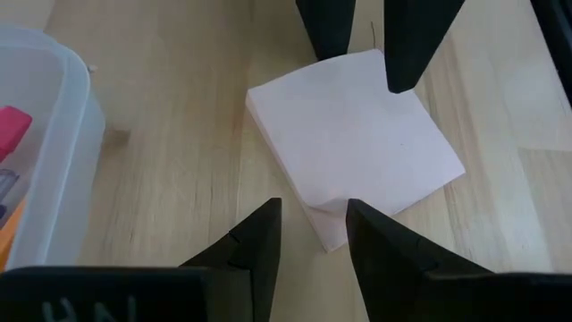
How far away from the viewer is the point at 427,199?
0.455ft

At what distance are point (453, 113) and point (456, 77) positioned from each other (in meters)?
0.027

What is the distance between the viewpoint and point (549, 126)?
16.9cm

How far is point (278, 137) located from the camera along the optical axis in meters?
0.133

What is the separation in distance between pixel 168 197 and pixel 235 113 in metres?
0.049

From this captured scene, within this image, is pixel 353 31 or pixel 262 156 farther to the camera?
pixel 353 31

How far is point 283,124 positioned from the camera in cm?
13.5

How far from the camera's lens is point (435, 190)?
0.141m

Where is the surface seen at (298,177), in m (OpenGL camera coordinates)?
(0.004, -0.006, -0.128)

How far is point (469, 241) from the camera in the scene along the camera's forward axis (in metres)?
0.134

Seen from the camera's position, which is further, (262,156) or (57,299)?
(262,156)

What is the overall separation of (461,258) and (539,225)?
4.75 inches

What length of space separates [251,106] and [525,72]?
0.179 metres

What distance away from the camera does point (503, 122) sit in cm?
16.5

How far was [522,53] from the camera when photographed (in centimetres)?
19.0

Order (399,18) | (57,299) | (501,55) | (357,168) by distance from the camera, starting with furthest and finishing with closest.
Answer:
(501,55), (357,168), (399,18), (57,299)

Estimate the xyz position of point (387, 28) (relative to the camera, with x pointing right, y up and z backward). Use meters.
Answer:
(0.036, 0.049, -0.104)
